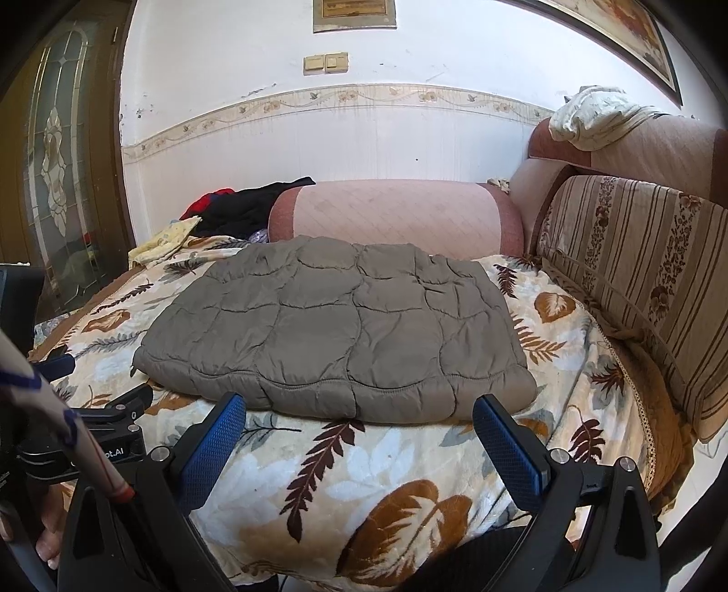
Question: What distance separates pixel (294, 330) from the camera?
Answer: Pixel (294, 330) sits about 0.308 meters away.

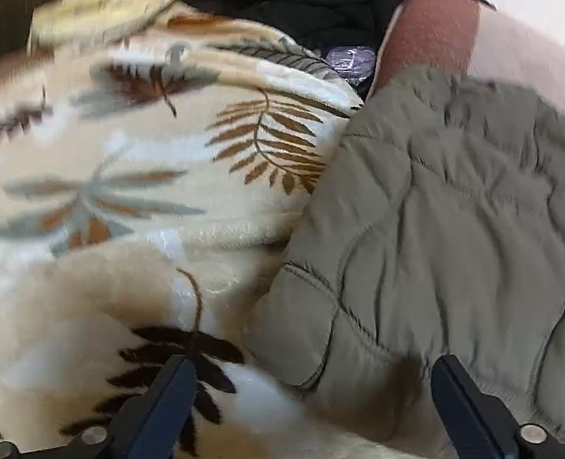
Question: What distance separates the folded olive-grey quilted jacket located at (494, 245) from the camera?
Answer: The folded olive-grey quilted jacket located at (494, 245) sits about 0.148 meters away.

